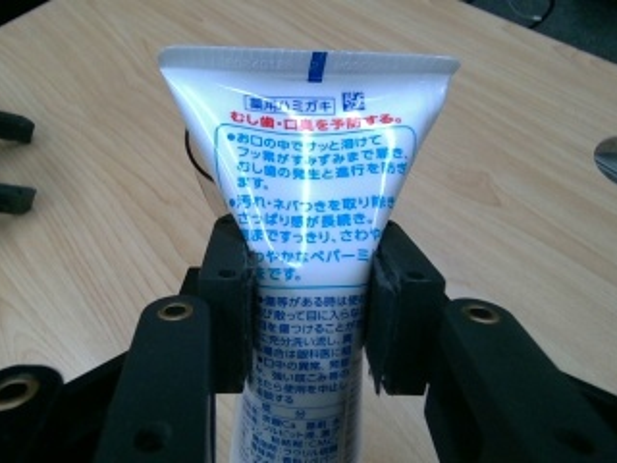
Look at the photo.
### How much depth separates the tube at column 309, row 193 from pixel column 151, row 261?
0.188 m.

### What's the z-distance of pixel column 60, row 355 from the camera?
0.241 m.

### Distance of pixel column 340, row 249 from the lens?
0.087 m.

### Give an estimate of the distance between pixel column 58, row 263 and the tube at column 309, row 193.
0.259 m.

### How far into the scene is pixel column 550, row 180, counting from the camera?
0.297 m.

